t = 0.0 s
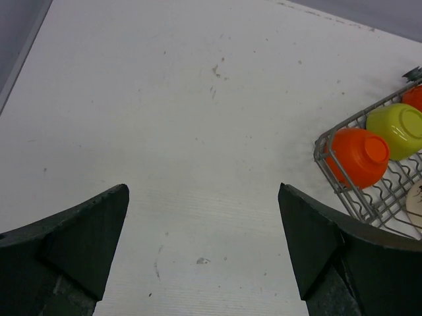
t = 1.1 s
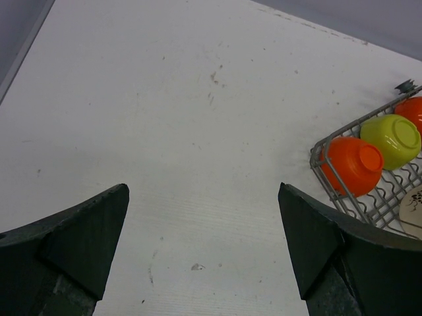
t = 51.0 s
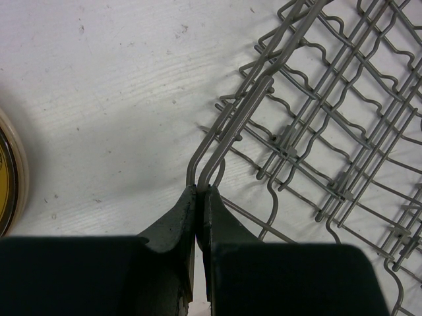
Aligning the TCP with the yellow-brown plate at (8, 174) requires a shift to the left.
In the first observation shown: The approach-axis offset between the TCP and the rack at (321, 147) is 9.7 inches.
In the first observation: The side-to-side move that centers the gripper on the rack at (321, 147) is 8.0 inches right.
